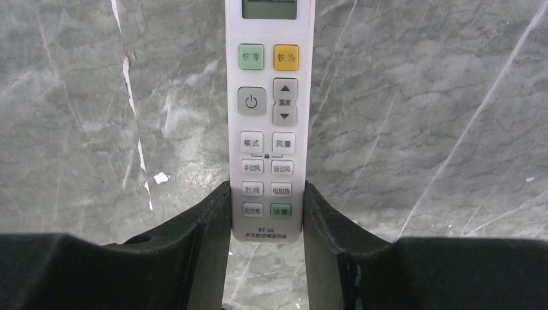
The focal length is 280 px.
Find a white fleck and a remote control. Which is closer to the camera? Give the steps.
White fleck: pixel (160, 177), depth: about 15.2 cm
Remote control: pixel (269, 24), depth: about 10.9 cm
Depths: 10.9 < 15.2
Answer: remote control
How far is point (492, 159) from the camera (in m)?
0.15
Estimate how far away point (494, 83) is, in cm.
13.6
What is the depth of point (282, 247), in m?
0.17
